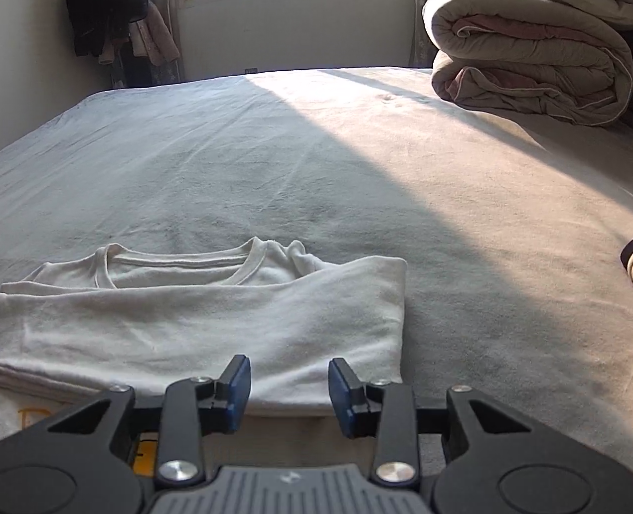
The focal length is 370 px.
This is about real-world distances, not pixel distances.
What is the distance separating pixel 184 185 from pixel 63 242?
16.9 centimetres

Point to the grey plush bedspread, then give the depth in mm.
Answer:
(285, 169), 458 mm

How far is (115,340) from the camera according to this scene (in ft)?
0.741

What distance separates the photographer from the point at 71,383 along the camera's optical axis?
18.3 cm

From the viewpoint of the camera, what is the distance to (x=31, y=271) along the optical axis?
0.315 m

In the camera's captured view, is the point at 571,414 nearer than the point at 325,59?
Yes

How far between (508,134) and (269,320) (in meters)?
0.540

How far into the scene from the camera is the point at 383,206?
0.362 metres

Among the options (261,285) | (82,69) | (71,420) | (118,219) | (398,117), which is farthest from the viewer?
(82,69)

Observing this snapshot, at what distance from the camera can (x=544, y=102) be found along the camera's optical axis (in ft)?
2.121

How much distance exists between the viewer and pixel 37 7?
136.4 cm

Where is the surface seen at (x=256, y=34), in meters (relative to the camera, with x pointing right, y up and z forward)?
(-0.354, 1.445, 2.060)

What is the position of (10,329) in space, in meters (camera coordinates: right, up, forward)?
(-0.255, -0.058, 0.228)

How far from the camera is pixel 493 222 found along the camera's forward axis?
0.329 meters

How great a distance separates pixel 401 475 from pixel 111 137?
90.4 cm

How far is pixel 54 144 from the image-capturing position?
32.35 inches

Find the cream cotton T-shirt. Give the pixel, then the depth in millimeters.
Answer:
(196, 323), 237 millimeters

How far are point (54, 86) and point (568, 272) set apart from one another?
2541mm

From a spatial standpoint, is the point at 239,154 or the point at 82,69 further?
the point at 82,69
